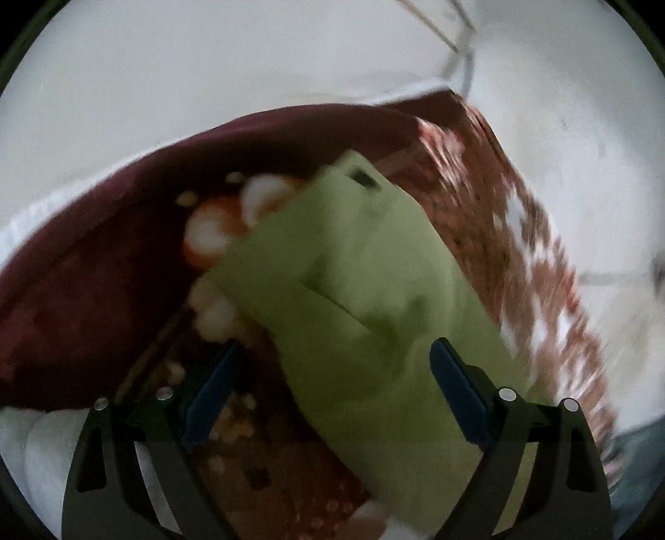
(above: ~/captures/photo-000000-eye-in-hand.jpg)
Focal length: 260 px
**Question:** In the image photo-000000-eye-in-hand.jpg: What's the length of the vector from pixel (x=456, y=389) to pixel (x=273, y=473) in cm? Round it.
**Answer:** 9 centimeters

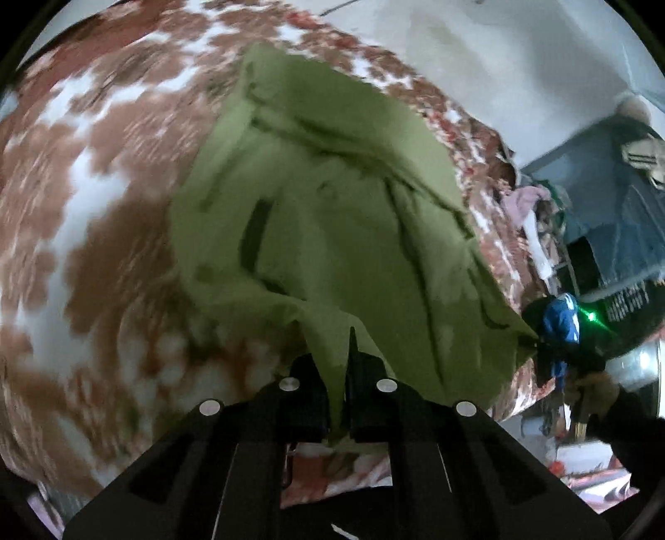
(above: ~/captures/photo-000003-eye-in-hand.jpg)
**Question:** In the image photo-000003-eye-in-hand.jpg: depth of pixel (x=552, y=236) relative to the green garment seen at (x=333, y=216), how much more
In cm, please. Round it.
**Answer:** 67 centimeters

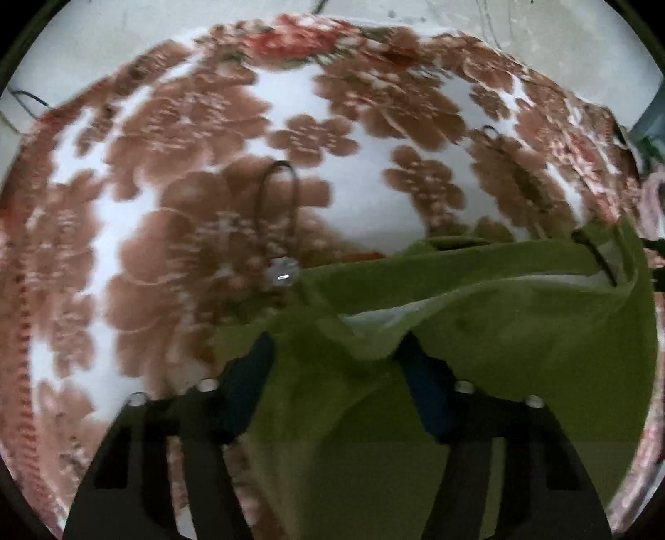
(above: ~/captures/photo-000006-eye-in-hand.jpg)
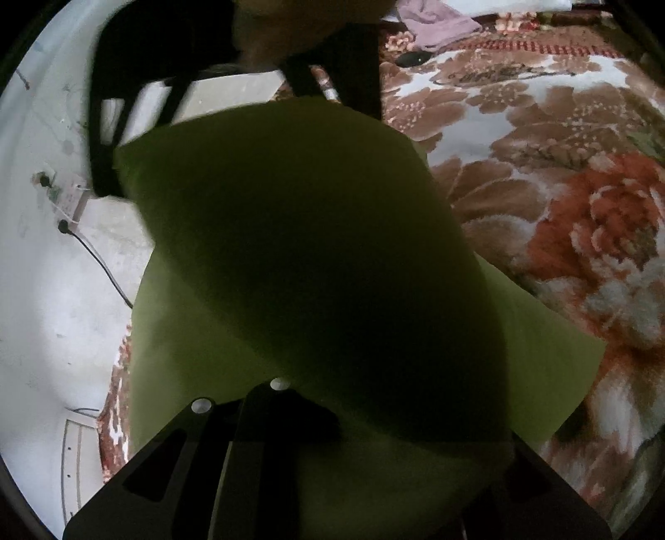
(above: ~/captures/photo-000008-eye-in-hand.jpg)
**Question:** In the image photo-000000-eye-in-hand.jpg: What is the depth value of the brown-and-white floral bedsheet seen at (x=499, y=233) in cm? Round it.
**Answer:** 31 centimeters

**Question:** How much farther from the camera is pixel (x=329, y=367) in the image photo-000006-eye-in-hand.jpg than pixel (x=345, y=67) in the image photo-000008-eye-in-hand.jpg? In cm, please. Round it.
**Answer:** 3 centimeters

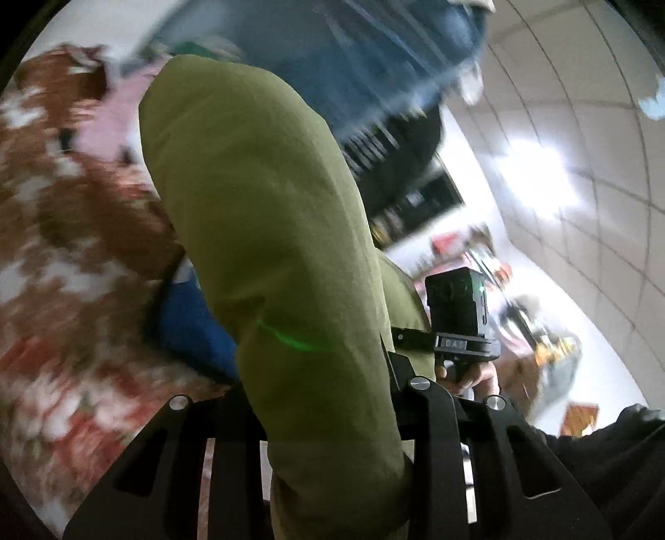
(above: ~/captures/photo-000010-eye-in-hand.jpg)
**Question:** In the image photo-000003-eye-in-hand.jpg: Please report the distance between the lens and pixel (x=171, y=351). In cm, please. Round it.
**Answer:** 17 centimeters

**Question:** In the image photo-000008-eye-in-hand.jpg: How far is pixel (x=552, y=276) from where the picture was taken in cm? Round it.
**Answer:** 9 centimeters

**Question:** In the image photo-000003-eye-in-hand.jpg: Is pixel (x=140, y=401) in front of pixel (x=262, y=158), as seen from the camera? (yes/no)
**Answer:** yes

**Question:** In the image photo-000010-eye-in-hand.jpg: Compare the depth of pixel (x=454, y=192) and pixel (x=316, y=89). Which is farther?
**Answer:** pixel (x=454, y=192)

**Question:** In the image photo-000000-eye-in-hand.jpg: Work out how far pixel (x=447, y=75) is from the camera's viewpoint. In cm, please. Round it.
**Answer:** 42 centimeters

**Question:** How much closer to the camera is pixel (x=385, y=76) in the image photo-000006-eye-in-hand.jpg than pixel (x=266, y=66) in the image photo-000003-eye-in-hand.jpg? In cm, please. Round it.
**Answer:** 9 centimeters

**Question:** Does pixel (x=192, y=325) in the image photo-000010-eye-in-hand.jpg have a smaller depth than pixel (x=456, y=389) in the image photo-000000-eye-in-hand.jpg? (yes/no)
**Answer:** no

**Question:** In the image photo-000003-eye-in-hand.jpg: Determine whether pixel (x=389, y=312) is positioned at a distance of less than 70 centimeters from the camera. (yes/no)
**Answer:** yes

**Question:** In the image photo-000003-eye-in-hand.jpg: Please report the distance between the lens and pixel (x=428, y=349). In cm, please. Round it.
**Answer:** 31 centimeters

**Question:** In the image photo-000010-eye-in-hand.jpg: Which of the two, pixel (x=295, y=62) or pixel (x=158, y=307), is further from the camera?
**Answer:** pixel (x=295, y=62)

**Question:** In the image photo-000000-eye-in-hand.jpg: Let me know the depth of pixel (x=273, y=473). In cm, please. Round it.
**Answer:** 9 centimeters

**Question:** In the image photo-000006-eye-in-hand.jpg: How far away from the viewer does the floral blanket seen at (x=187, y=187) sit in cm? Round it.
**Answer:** 19 centimeters

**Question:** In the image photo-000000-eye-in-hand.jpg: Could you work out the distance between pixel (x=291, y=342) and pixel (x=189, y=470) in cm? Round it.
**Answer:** 7 centimeters

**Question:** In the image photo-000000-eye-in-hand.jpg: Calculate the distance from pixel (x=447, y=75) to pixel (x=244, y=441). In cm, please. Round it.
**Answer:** 69 centimeters

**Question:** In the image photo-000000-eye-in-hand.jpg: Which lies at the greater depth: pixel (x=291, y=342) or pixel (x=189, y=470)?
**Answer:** pixel (x=291, y=342)

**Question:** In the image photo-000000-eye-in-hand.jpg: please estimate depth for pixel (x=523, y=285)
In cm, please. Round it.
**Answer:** 32 centimeters

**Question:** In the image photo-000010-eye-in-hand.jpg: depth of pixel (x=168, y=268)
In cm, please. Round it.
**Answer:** 51 centimeters

